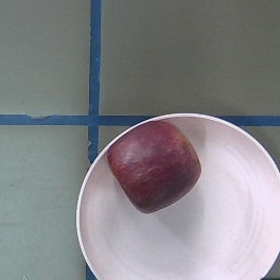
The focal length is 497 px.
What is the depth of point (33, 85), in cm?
47.2
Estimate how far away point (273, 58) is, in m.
0.464
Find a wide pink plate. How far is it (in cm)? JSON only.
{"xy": [211, 258], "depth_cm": 49.2}
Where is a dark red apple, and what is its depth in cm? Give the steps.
Location: (154, 165)
Opposite edges: (131, 128), (178, 199)
Size in pixels = √((178 - 131)² + (199 - 128)²) = 85 px
Actual size ≈ 7.2 cm
Depth = focal length · actual size / size in pixels = 497 · 7.2 / 85 = 42.1 cm
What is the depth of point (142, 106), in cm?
47.4
